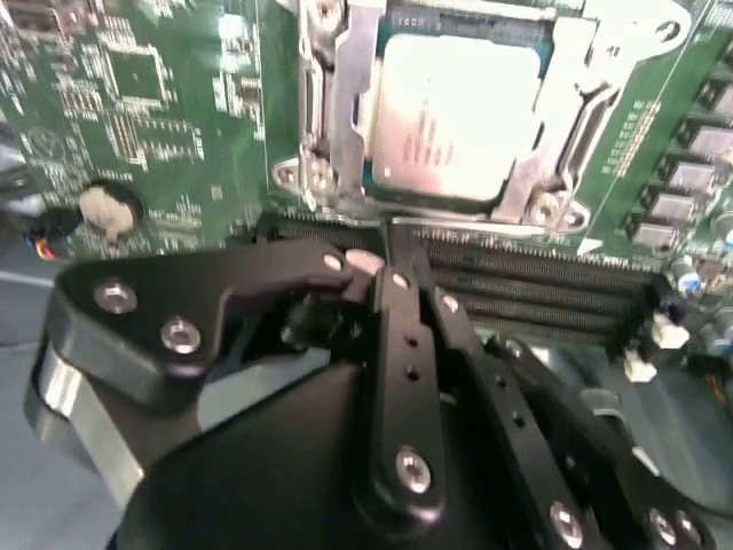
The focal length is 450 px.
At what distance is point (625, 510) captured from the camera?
79 mm

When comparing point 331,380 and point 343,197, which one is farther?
point 343,197

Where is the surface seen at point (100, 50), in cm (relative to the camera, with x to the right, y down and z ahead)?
(-7.8, -6.5, 13.2)

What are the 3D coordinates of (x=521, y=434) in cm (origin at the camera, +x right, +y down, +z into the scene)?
(2.8, 2.9, 8.1)

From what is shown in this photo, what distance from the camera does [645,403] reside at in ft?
0.58

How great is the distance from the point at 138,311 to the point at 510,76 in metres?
0.10

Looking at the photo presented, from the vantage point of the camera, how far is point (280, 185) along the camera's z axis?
0.505ft

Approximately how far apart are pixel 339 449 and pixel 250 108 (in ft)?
0.35

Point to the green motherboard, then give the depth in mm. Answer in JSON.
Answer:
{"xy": [150, 127], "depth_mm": 147}

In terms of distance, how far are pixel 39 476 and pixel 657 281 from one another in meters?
0.21

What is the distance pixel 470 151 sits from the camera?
0.422 feet

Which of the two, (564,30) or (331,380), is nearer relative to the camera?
(331,380)

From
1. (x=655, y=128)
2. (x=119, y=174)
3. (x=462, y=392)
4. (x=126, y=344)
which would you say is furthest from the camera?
(x=119, y=174)

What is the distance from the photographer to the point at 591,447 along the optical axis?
0.09 meters

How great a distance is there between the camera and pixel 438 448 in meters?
0.07

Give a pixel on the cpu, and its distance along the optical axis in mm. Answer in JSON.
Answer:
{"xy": [457, 115], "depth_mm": 122}

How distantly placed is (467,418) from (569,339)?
0.11 metres

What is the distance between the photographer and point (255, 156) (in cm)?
14.9

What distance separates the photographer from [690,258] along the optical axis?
0.497ft
